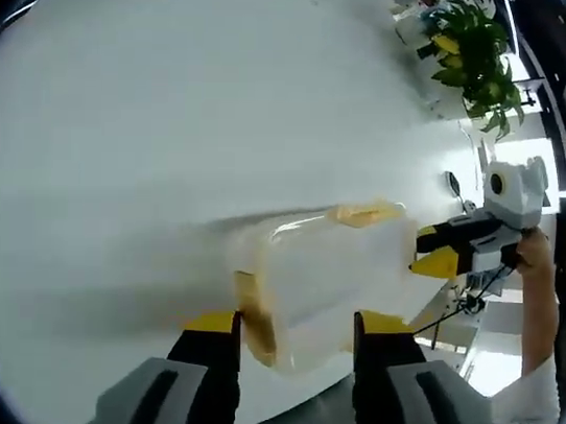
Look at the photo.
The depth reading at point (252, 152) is 0.186 meters.
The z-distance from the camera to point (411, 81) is 0.403 meters.
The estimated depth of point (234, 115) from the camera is 0.178 meters.
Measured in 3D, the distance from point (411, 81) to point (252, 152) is 0.482 meters.
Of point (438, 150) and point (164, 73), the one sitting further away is point (438, 150).
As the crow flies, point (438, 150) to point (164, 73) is 0.584 meters.
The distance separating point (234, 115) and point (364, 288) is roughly 0.247 meters.
